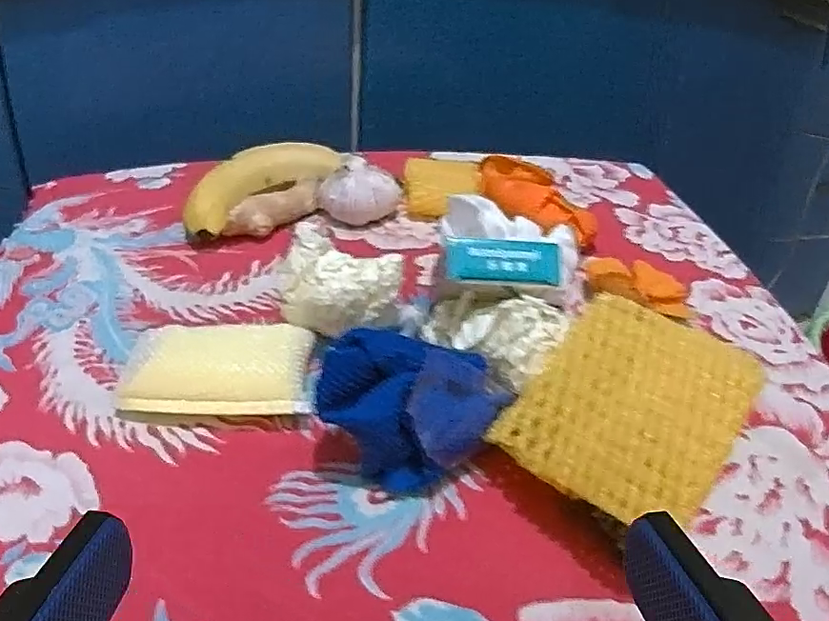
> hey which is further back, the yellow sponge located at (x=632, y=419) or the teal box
teal box
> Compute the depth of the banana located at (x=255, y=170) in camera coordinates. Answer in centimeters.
41.0
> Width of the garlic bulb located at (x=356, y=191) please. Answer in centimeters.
4.7
